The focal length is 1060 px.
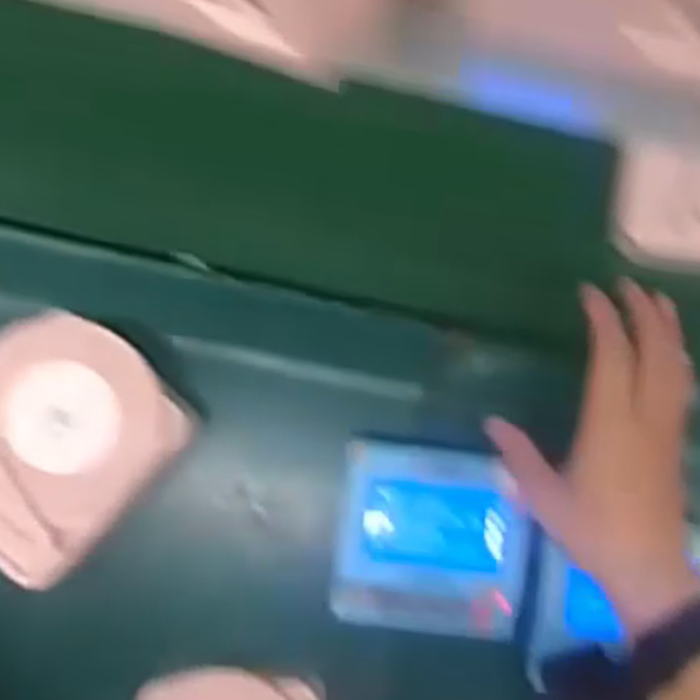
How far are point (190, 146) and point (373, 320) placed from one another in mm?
151

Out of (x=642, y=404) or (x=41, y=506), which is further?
(x=41, y=506)

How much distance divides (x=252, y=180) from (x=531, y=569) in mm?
288

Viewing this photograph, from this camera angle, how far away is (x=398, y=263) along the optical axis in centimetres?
64.8

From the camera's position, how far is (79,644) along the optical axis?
0.67m

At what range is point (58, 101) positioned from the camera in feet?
2.13

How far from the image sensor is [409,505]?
1.898 feet

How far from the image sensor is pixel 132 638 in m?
0.67

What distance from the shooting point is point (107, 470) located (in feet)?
1.90

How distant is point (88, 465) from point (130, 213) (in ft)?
0.56

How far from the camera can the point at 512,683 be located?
2.018ft

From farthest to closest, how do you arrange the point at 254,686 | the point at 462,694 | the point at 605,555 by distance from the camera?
the point at 462,694
the point at 254,686
the point at 605,555

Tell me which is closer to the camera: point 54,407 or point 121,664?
point 54,407

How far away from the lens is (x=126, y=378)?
0.58 metres

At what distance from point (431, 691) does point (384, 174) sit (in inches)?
12.53

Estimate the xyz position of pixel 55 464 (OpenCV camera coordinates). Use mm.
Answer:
(-153, 61, 576)

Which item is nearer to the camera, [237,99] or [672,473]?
[672,473]

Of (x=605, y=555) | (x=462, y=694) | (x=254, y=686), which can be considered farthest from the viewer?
(x=462, y=694)

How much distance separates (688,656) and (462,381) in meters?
0.22

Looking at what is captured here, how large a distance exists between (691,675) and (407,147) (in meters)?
0.34

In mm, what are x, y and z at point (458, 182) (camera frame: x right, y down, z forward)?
(65, -98, 631)

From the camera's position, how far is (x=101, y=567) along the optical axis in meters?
0.67

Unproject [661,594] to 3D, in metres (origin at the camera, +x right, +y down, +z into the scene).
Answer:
(0.146, 0.114, 0.478)
